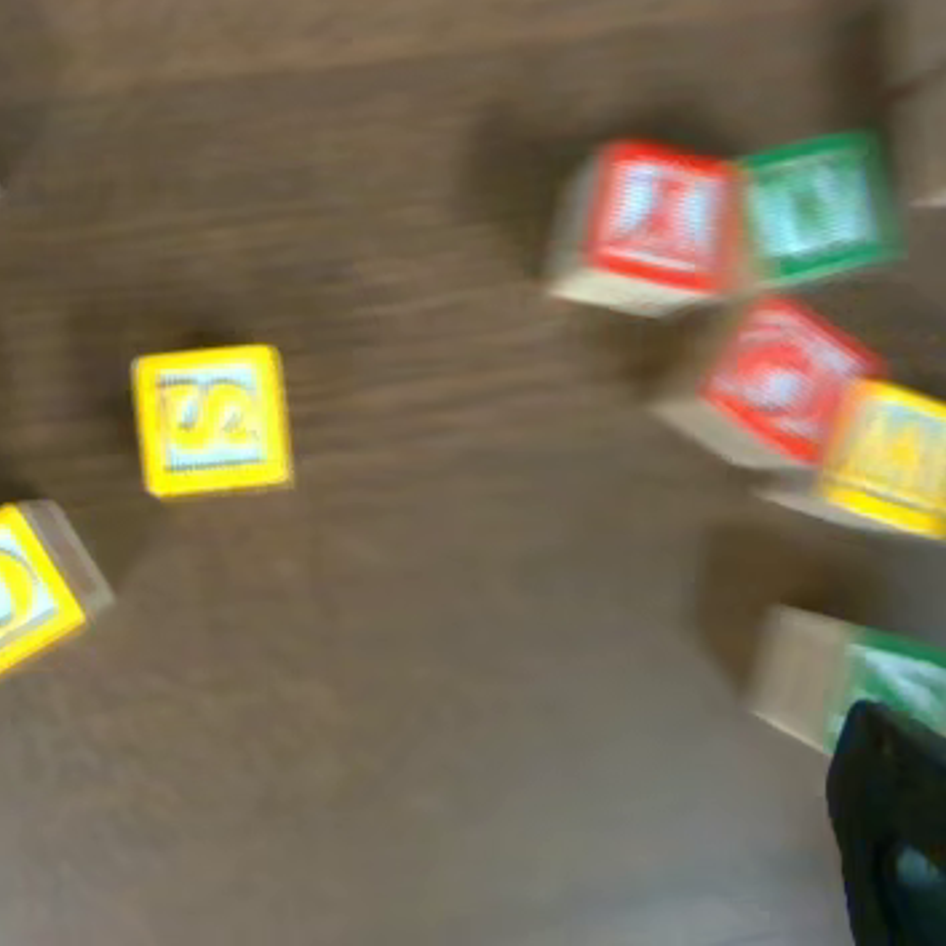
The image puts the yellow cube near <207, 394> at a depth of 19.2 cm.
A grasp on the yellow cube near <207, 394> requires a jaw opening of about 3.2 cm.
